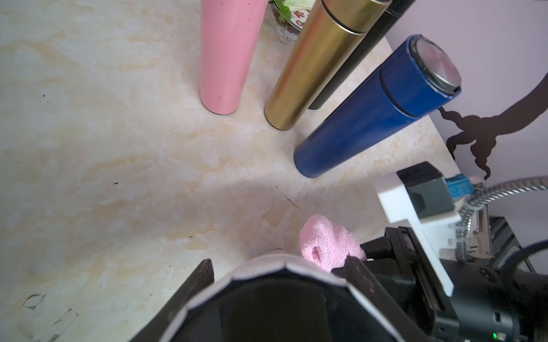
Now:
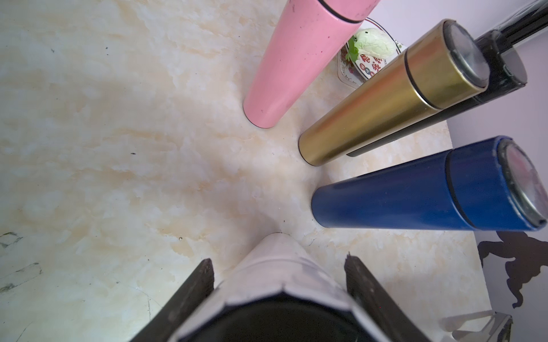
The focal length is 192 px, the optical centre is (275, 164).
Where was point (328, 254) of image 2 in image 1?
[323, 199]
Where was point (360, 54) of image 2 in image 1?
[293, 11]
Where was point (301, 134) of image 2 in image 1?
[264, 106]
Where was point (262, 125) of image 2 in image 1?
[226, 112]
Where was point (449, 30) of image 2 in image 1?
out of view
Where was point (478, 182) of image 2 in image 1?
[404, 79]
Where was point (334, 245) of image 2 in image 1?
[326, 190]
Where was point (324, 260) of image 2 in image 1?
[322, 205]
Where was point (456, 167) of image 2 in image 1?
[387, 76]
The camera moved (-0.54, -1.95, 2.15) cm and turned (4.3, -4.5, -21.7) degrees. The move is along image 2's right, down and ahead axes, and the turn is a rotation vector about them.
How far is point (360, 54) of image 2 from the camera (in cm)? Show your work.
In image 1: (293, 11)
Lens distortion: small, but non-square pixels can throw off triangulation
Depth ≈ 45.7 cm
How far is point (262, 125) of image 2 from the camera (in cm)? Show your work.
In image 1: (226, 112)
Lens distortion: small
Corrected for the turn = (226, 112) rotated by (-4.3, 4.5, 21.7) degrees = (261, 116)
Parallax in y = 116 - 125 = -9 px, too small to triangulate
Depth ≈ 30.4 cm
